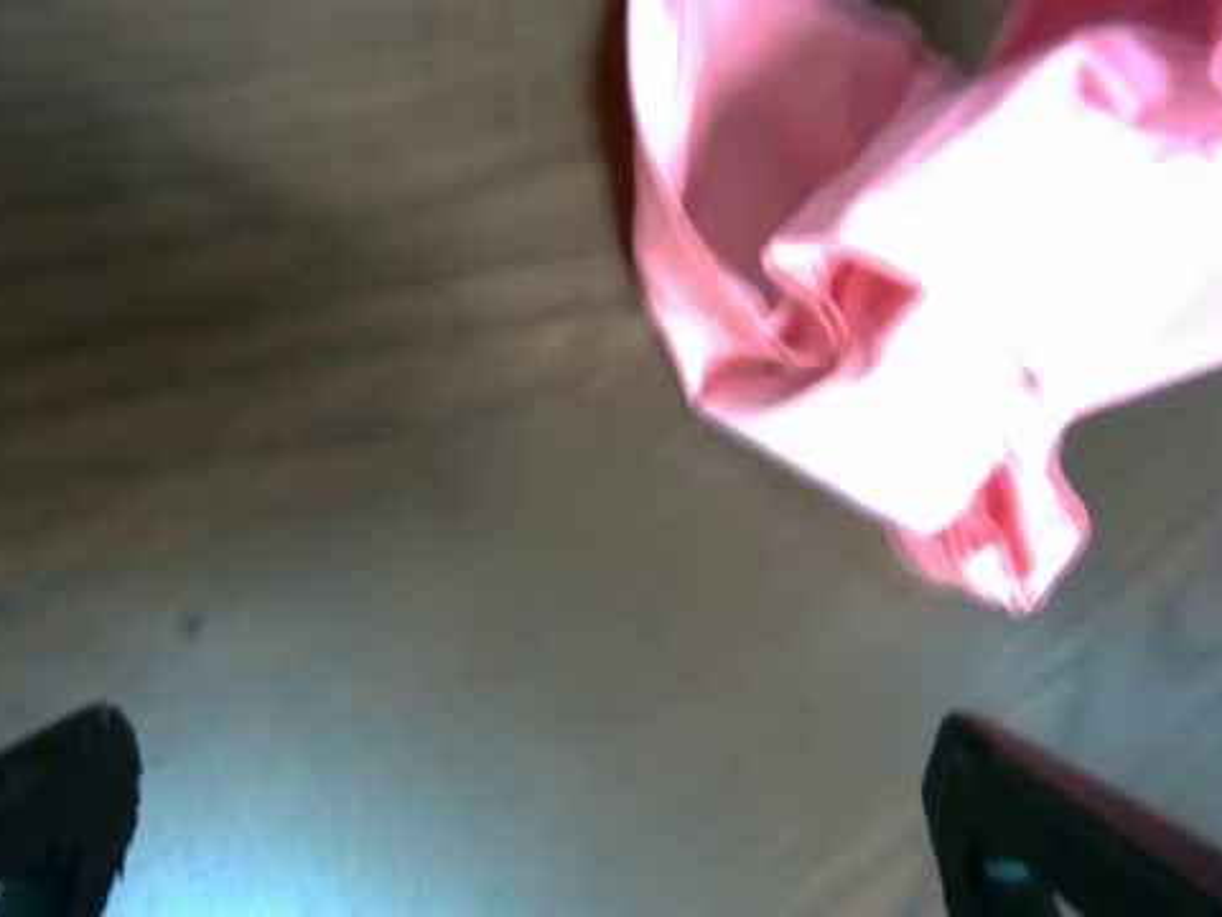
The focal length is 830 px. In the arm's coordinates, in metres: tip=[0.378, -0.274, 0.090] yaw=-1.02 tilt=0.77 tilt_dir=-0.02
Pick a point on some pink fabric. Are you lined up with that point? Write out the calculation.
Pink fabric: pixel (953, 255)
Where the gripper would land, going straight down: (311, 681)
Offset right in the image ≈ 0.142 m
Offset up in the image ≈ 0.104 m
Image right, in the arm's axes = (cos(yaw), sin(yaw)) = (cos(-1.02), sin(-1.02)) = (0.523, -0.852)
Image up, in the arm's axes = (-sin(yaw), cos(yaw)) = (0.852, 0.523)
Move = offset right × image right + offset up × image up = 0.142 × (0.523, -0.852) + 0.104 × (0.852, 0.523) = (0.163, -0.067) m
New position = tip + move = (0.378, -0.274) + (0.163, -0.067) = (0.541, -0.341) m
Distance to move = √(0.163² + (-0.067)²) = 0.176 m
Lined up (within 0.02 m)? 0.176 ≥ 0.02, so no
